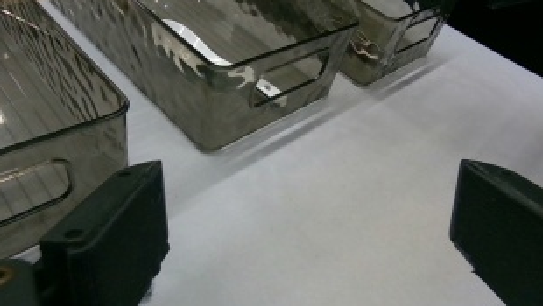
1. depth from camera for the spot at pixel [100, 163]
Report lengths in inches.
7.7 in.
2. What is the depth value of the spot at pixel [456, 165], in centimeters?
33.1 cm.
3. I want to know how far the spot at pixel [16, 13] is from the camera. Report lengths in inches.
10.8 in.
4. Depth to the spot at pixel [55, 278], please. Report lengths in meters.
0.062 m.
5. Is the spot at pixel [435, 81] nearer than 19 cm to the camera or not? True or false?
False.
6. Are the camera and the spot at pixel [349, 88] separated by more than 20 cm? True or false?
True.
